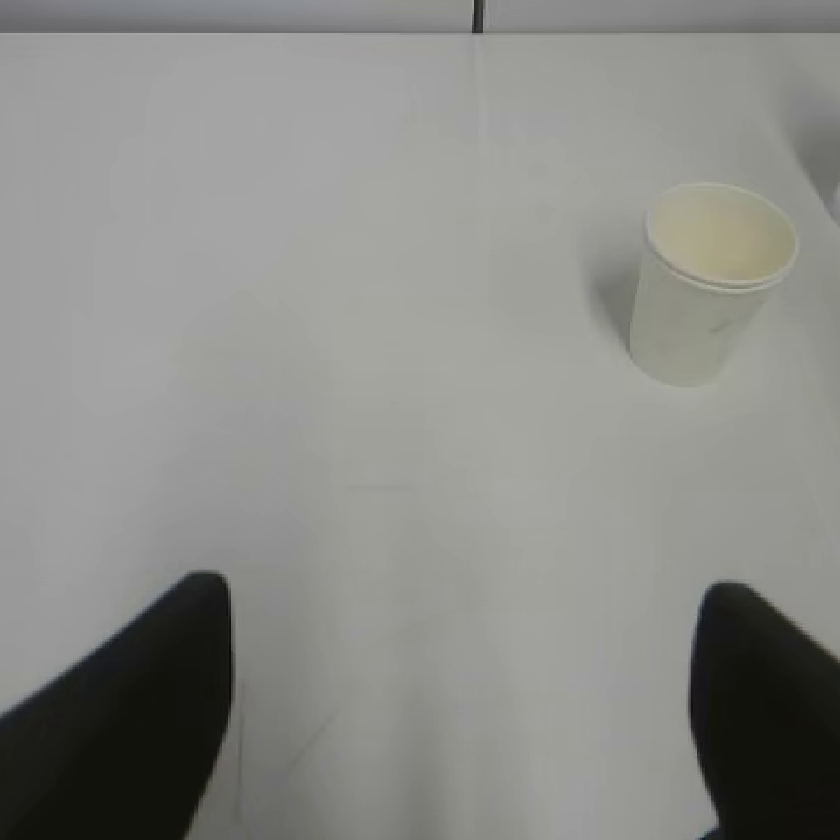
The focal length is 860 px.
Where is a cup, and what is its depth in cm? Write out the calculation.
Position in the image: (721, 244)
Opposite edges: (636, 361), (752, 192)
Size in pixels = sqrt((752 - 636)^2 + (361 - 192)^2) = 205 px
Actual size ≈ 9.8 cm
Depth = focal length * actual size / size in pixels = 860 * 9.8 / 205 = 41.1 cm
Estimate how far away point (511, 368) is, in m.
0.449
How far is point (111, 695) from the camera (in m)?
0.085
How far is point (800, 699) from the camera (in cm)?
8.9
